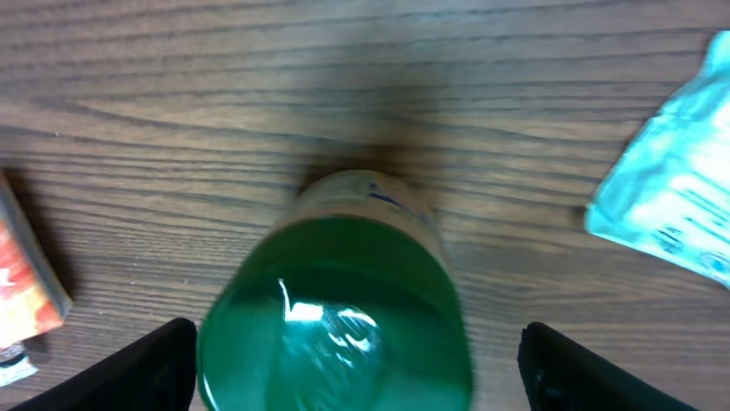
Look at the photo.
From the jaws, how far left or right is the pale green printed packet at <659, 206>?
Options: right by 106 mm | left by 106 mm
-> right by 106 mm
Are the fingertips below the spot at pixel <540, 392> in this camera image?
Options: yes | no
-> no
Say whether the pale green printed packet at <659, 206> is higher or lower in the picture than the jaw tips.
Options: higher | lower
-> higher
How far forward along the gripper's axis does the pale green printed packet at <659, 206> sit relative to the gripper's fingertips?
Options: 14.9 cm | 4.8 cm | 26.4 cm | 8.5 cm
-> 4.8 cm
